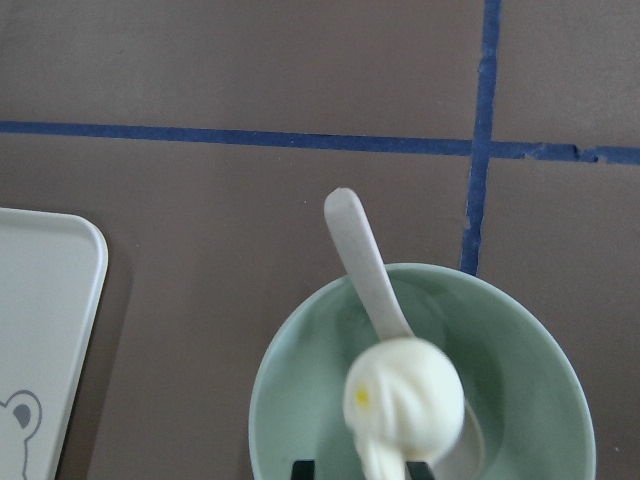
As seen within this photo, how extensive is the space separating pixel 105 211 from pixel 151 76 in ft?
0.342

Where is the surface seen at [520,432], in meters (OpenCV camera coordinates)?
(0.094, 0.091, 0.215)

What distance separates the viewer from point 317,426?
9.28 inches

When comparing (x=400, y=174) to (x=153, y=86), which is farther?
(x=153, y=86)

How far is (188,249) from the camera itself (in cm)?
29.6

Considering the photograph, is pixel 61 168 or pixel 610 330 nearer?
pixel 610 330

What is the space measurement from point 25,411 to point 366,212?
252 mm

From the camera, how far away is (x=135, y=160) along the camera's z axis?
12.74 inches

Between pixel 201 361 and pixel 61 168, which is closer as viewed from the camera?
pixel 201 361

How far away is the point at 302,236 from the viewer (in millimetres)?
278

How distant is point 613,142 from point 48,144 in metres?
0.377

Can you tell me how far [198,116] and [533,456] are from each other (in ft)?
0.918

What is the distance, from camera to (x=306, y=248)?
0.905ft

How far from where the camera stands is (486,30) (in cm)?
27.9

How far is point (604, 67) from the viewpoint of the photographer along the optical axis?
25.7 cm

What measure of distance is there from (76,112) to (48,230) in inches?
3.66

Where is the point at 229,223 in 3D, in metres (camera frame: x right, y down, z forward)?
(-0.058, -0.009, 0.293)

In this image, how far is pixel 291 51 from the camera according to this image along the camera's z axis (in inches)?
12.25

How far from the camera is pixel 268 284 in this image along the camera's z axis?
277 mm

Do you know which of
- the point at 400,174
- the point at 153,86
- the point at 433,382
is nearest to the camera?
the point at 433,382

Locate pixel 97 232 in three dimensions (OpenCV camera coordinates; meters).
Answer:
(-0.150, -0.004, 0.310)

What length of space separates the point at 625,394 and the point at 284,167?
0.219 meters

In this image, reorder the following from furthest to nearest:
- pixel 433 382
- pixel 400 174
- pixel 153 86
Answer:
pixel 153 86 > pixel 400 174 > pixel 433 382
